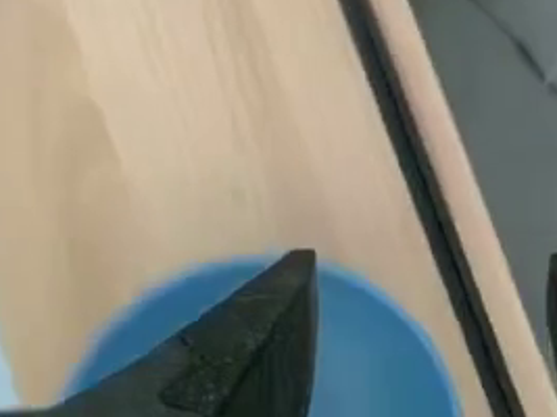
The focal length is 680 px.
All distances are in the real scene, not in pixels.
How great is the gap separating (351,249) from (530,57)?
3.351 feet

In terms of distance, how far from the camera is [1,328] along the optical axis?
0.320m

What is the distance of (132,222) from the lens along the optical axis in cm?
32.4

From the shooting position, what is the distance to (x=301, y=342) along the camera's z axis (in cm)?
9.2

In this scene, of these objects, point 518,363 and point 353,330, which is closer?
point 353,330

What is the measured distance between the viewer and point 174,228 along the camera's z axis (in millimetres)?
323

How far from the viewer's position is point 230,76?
33.1 centimetres

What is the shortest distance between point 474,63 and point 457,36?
0.059 m

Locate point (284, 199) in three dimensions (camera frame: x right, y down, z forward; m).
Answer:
(0.004, -0.005, 0.325)

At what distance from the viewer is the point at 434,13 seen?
3.944 ft

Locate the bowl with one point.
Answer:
(322, 393)

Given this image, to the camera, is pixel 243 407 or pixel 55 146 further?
pixel 55 146

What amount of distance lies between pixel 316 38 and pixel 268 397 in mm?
277

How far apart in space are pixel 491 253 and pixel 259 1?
0.585ft

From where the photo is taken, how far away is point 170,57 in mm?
332

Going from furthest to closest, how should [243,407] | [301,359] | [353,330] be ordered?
[353,330] > [301,359] > [243,407]

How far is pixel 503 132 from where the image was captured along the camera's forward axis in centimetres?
118.6

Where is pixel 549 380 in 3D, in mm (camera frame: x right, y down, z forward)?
(146, 93, 352)
